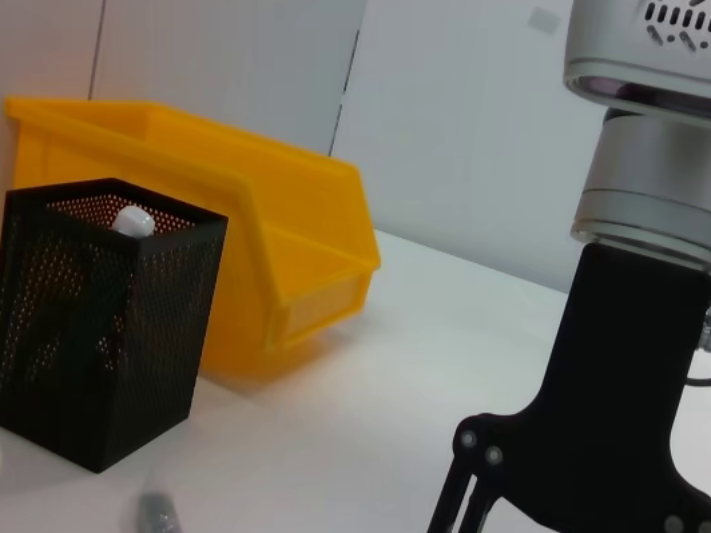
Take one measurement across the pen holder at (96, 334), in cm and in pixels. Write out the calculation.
Real size: about 13.7 cm
Edge pixels: (68, 458), (122, 181)
Apparent size = sqrt((122 - 68)^2 + (458 - 181)^2) = 282 px
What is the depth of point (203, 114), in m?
0.710
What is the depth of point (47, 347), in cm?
36.1
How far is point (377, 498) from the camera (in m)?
0.395
